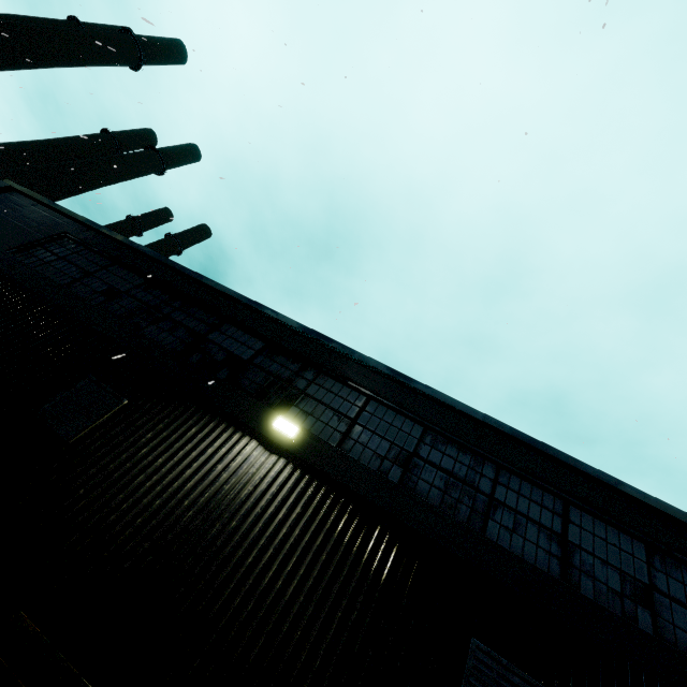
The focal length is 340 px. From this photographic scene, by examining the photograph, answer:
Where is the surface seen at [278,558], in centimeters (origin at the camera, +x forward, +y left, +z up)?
(467, 88, -292)

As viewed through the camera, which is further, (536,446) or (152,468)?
(536,446)

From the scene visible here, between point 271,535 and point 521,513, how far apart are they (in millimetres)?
4082

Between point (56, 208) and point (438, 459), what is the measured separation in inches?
509

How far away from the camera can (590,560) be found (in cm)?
532

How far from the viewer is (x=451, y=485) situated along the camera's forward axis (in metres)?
5.92

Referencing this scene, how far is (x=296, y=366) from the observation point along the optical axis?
24.5 ft

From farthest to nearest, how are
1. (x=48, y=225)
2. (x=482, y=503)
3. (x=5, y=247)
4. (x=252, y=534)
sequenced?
(x=48, y=225)
(x=5, y=247)
(x=482, y=503)
(x=252, y=534)

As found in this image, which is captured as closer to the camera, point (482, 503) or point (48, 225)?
point (482, 503)

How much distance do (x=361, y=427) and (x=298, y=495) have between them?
69.2 inches

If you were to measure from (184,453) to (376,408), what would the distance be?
3.54 metres

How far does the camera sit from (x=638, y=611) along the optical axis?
4910mm

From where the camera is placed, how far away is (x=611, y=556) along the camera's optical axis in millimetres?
5414

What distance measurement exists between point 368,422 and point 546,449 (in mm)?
3336

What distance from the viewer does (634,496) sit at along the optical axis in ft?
19.5

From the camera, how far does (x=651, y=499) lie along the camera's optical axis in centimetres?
591

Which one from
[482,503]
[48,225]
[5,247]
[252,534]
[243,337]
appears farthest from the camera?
[48,225]

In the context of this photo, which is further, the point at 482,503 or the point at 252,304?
the point at 252,304

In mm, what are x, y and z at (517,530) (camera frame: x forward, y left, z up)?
(5512, -2799, -3006)

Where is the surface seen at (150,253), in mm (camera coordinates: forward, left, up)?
(9359, 5250, 2442)

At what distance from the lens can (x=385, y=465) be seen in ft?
19.8

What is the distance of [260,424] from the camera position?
613cm

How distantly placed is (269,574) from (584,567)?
472cm
